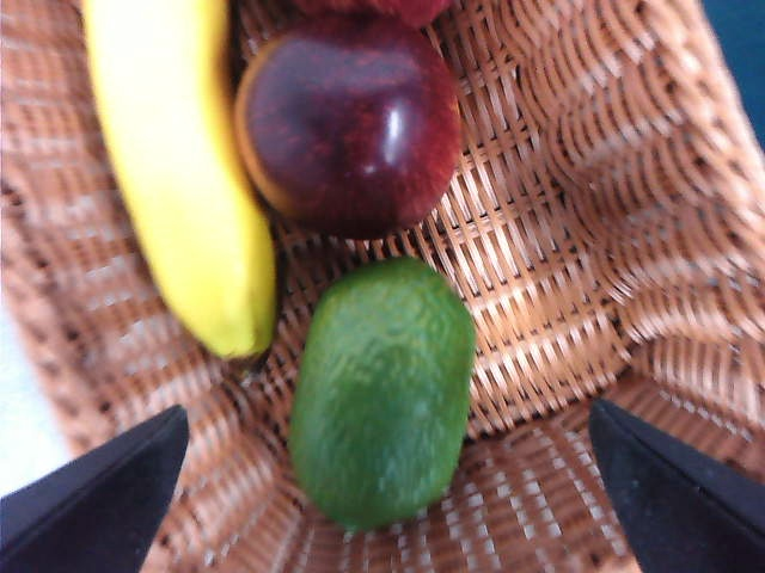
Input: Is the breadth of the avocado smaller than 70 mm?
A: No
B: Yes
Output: B
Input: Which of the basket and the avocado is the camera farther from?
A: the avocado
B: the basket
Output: B
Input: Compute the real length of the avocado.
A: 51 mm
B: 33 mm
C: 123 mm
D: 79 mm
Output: D
